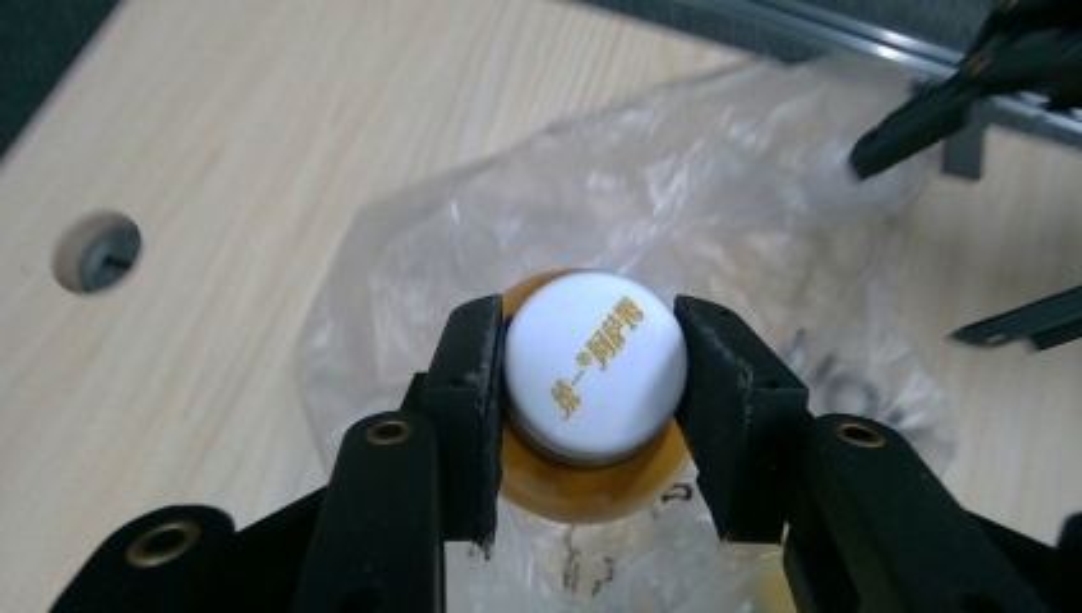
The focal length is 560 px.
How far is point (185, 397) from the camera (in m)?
0.281
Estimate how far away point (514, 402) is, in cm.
8.9
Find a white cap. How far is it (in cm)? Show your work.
Location: (595, 353)
Opposite edges: (595, 272), (595, 461)
Apparent size = 461 - 272 = 189 px
Physical size ≈ 3.1 cm
Depth = focal length · physical size / apparent size = 560 · 3.1 / 189 = 9.2 cm
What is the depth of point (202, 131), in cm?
33.1
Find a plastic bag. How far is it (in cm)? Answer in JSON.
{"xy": [690, 190], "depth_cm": 30.5}
